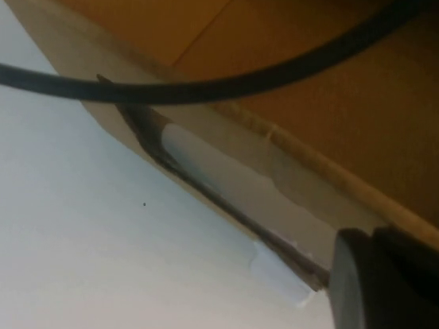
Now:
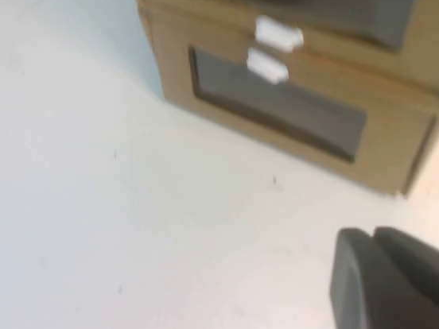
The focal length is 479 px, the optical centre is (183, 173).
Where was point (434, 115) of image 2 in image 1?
out of view
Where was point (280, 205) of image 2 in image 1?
hidden
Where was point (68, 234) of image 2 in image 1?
[78, 301]
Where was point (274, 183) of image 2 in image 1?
hidden
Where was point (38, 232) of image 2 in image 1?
[39, 292]
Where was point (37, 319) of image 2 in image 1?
out of view
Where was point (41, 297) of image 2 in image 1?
out of view
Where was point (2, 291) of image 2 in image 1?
out of view
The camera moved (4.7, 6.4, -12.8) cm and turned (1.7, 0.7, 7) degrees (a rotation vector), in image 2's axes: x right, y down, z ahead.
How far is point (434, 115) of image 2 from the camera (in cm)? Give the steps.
Match in image 1: out of view, so can't triangulate
Estimated depth ≈ 34.1 cm
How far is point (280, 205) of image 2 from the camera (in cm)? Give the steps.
Match in image 1: hidden, so can't triangulate
Estimated depth ≈ 49.3 cm
